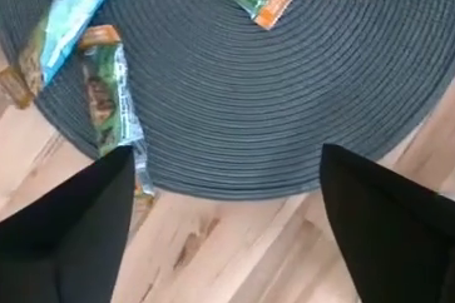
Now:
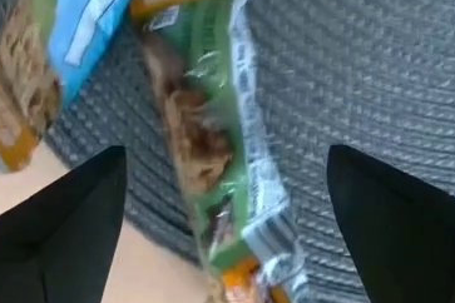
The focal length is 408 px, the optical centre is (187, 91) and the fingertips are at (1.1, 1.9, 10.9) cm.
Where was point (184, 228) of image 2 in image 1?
[94, 144]
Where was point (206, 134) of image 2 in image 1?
[104, 100]
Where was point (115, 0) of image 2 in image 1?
[70, 42]
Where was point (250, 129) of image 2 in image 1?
[122, 100]
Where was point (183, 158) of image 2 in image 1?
[93, 109]
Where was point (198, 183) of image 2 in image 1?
[99, 120]
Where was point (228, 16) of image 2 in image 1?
[114, 53]
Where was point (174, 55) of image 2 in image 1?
[93, 67]
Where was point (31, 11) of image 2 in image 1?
[34, 46]
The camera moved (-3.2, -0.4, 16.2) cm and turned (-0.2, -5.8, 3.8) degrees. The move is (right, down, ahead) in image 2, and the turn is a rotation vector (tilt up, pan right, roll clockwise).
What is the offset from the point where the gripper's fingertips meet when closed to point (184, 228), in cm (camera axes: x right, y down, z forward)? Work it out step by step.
Match in image 1: (94, 144)
Lens distortion: small
Without the rotation = (94, 144) rotated by (0.2, 5.8, -3.8) degrees = (140, 146)
Parallax in y = 146 − 228 = -82 px
Pixels from centre = 146 − 91 = 55 px
Depth = (focal length × move down − pixels from centre × move ahead) ÷ parallax = (408 × (-0.4) − 55 × 16.2) ÷ (-82) = (-163.2 − 891) ÷ (-82) = -1054.2 ÷ (-82) = 12.9 cm
Right of the camera = (x − centre x) × depth ÷ focal length = (184 − 187) × 12.9 ÷ 408 = -0.1 cm
Down from the camera = (y − centre y) × depth ÷ focal length = (228 − 91) × 12.9 ÷ 408 = 4.3 cm
From the fingertips = (right, down, depth) − fingertips = (-0.1, 4.3, 12.9) − (1.1, 1.9, 10.9) = (-1.2, 2.4, 2.0) cm
Between the fingers? no
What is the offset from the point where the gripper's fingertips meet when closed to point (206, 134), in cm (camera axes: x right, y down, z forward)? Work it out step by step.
Match in image 1: (104, 100)
Lens distortion: small
Without the rotation = (104, 100) rotated by (0.2, 5.8, -3.8) degrees = (147, 102)
Parallax in x = 147 − 206 = -59 px
Pixels from centre = 147 − 187 = -40 px
Depth = (focal length × move right − pixels from centre × move ahead) ÷ parallax = (408 × (-3.2) − (-40) × 16.2) ÷ (-59) = (-1305.6 − (-648)) ÷ (-59) = -657.6 ÷ (-59) = 11.1 cm
Right of the camera = (x − centre x) × depth ÷ focal length = (206 − 187) × 11.1 ÷ 408 = 0.5 cm
Down from the camera = (y − centre y) × depth ÷ focal length = (134 − 91) × 11.1 ÷ 408 = 1.2 cm
From the fingertips = (right, down, depth) − fingertips = (0.5, 1.2, 11.1) − (1.1, 1.9, 10.9) = (-0.6, -0.7, 0.2) cm
Between the fingers? maybe
